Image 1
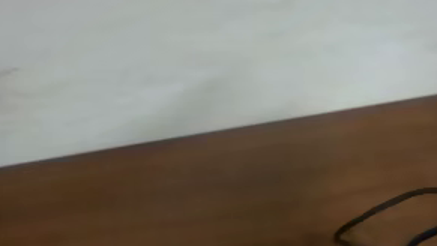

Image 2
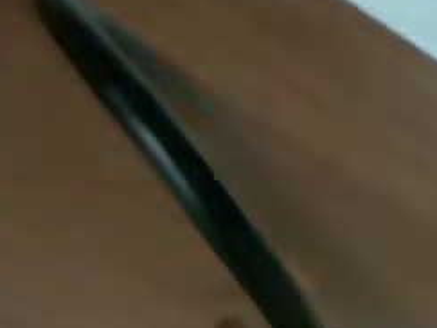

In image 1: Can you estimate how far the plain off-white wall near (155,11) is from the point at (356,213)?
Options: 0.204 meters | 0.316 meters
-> 0.316 meters
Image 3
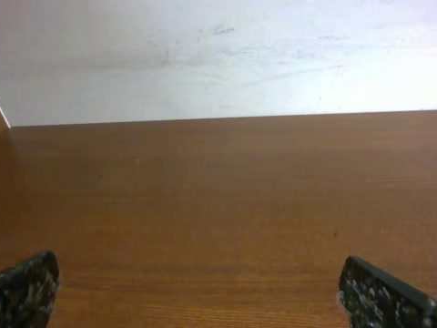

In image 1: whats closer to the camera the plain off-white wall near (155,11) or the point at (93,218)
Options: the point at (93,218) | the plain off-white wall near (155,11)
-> the plain off-white wall near (155,11)
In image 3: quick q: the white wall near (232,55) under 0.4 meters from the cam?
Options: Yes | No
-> No
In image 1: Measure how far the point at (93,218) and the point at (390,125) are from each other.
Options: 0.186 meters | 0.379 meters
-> 0.379 meters
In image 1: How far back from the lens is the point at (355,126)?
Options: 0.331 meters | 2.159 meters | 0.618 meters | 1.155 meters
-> 0.618 meters
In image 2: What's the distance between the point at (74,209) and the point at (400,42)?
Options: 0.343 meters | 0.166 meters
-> 0.343 meters
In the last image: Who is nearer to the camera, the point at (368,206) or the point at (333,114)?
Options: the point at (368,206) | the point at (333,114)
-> the point at (368,206)
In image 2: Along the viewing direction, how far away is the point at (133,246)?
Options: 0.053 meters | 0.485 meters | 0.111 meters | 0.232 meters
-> 0.485 meters
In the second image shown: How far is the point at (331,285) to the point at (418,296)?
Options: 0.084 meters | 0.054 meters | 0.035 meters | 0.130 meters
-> 0.084 meters
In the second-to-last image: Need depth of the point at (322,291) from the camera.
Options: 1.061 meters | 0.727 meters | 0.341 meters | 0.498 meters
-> 0.498 meters
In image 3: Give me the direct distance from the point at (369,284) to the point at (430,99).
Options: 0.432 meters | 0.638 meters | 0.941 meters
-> 0.638 meters
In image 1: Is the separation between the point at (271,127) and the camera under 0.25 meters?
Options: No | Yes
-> No
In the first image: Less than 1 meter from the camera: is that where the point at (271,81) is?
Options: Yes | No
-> Yes
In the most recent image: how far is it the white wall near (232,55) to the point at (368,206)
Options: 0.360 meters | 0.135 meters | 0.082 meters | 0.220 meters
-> 0.360 meters
